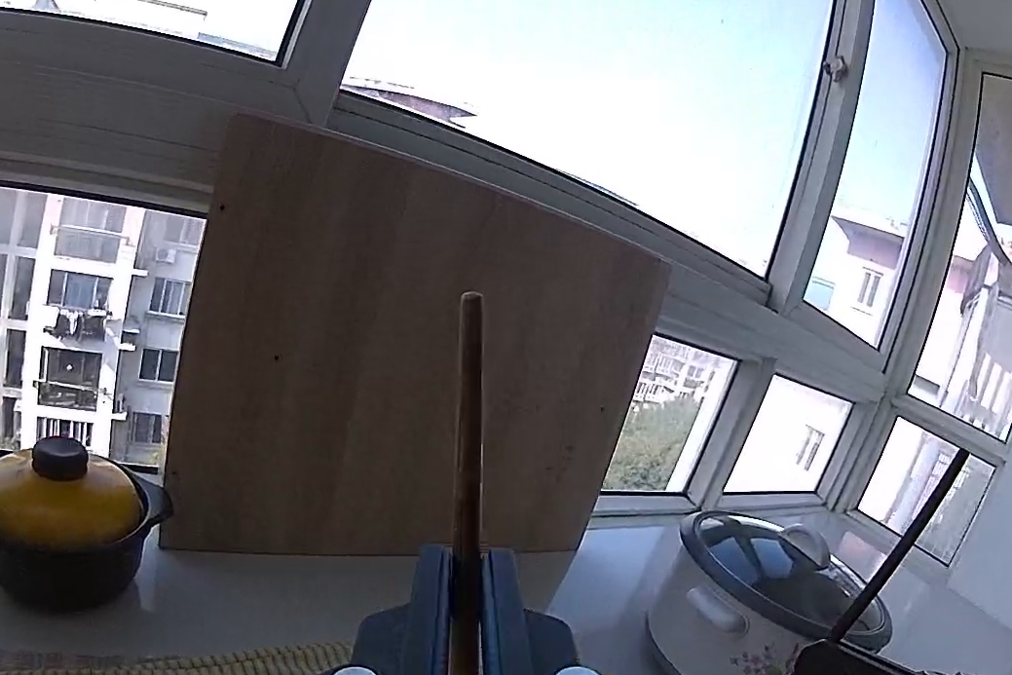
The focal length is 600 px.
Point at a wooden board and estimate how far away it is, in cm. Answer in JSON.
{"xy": [313, 419], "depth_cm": 56.6}
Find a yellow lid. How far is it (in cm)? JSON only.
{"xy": [48, 494], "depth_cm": 38.1}
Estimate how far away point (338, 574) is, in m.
0.599
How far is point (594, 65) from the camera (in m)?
0.681
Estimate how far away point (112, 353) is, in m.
0.551
